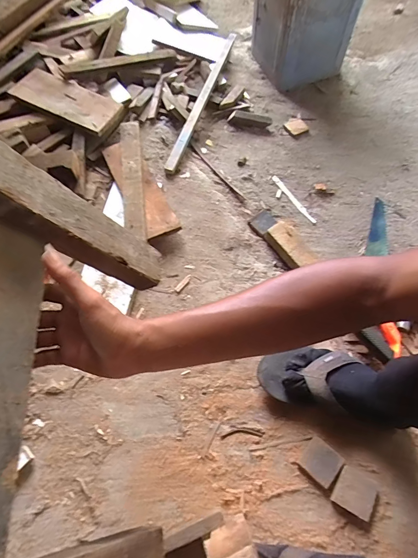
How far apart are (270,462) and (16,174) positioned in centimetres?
56.0

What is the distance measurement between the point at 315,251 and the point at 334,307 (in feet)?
1.59

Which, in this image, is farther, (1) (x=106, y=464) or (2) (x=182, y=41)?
(2) (x=182, y=41)

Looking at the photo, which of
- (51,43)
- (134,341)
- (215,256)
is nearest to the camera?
(134,341)

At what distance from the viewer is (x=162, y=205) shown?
783 mm

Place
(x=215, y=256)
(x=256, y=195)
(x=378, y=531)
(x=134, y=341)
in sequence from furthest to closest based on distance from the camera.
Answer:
(x=256, y=195)
(x=215, y=256)
(x=378, y=531)
(x=134, y=341)

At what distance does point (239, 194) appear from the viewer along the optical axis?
881 millimetres

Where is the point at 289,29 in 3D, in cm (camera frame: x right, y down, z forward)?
(23.5, -73.0, 99.2)

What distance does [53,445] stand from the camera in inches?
23.33

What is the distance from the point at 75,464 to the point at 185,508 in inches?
7.91

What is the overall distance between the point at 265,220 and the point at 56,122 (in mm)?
595

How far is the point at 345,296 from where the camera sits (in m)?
0.33

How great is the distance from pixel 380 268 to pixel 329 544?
0.46 meters

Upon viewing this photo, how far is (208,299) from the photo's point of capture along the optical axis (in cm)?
71.4

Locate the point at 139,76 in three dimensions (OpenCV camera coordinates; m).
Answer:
(-0.208, -0.610, 1.018)

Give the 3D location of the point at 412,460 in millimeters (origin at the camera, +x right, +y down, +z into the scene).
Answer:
(345, 308, 574)

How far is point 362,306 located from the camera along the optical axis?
332mm

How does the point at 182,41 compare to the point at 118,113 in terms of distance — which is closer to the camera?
the point at 118,113

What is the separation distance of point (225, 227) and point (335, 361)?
1.252 feet

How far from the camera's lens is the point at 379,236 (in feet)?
2.70

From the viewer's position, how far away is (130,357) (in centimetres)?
33.4

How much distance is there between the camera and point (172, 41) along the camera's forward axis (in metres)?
1.13
